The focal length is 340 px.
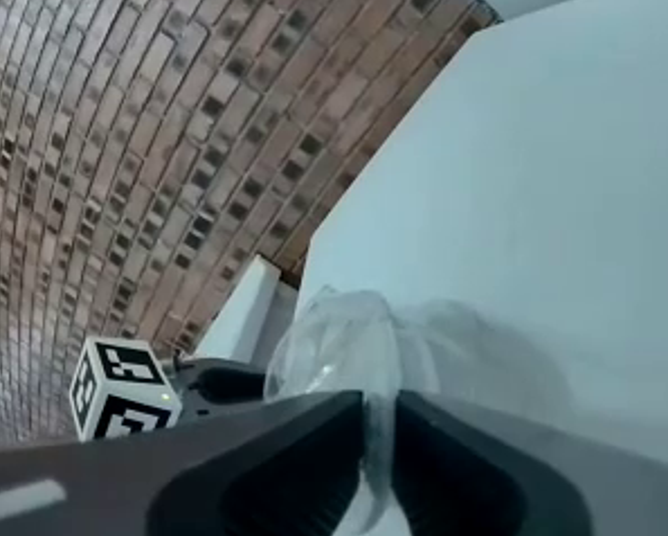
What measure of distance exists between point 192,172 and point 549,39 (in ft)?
2.679

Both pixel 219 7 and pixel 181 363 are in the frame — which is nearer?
pixel 181 363

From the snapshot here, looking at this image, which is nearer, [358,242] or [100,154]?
[358,242]

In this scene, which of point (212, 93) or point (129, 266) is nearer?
point (212, 93)

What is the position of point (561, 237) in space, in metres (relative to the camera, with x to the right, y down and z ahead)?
(0.128, -0.015, 0.167)

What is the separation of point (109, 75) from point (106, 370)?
2.688 feet

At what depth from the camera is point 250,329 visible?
28.81 inches

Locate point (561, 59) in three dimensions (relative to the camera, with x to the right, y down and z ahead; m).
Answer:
(0.214, -0.197, 0.244)

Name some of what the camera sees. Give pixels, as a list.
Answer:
- film (369,474)
- bag (345,338)

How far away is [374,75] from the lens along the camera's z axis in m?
0.685

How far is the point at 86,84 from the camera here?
719mm

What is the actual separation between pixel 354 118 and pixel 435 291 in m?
0.608

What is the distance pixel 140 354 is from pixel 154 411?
0.059 metres

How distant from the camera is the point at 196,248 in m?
0.950

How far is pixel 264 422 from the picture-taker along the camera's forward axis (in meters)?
0.087

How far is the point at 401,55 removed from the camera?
65.6 centimetres

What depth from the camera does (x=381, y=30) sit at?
0.631 meters

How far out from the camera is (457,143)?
36.3cm
